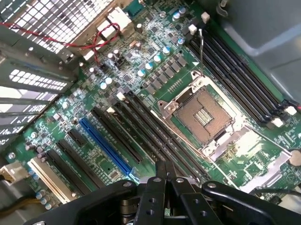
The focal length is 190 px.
I'm curious how wide the empty CPU socket @ (203, 114) is. Give it in m.
=> 0.059 m
Estimate the distance from the camera to the empty CPU socket @ (203, 114). Give it in m.
=> 0.232 m
